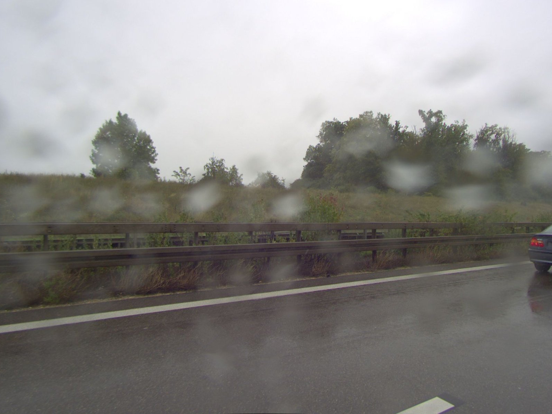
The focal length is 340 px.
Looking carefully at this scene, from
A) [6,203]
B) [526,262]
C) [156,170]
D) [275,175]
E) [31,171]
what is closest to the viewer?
[526,262]

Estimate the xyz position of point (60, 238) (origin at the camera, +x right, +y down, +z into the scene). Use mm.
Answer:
(-4782, 669, 7428)

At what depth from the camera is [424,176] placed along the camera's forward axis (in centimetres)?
7558

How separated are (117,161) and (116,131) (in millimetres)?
6109

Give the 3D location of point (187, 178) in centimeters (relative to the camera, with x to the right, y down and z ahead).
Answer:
(-1033, -324, 3946)

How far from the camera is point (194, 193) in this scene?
121 ft

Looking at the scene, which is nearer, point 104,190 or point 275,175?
point 104,190

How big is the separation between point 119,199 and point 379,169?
53.8 m

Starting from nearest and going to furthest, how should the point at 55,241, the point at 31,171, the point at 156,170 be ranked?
1. the point at 55,241
2. the point at 31,171
3. the point at 156,170

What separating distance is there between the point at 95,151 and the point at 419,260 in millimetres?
46120

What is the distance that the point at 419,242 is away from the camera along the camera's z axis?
1044 cm

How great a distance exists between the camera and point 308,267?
26.6 feet

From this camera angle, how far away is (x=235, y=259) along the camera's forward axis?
7291 millimetres

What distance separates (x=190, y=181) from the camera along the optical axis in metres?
39.8

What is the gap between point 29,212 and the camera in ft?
83.3

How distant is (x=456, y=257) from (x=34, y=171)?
35289mm

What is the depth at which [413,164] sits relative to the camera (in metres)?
77.7

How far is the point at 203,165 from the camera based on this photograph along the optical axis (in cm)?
7146

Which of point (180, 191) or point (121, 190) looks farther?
point (180, 191)

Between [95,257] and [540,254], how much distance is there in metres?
9.99

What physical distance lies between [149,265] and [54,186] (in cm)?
2998

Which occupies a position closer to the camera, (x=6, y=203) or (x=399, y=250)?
(x=399, y=250)

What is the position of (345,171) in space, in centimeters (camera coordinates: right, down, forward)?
(1473, -722, 7251)
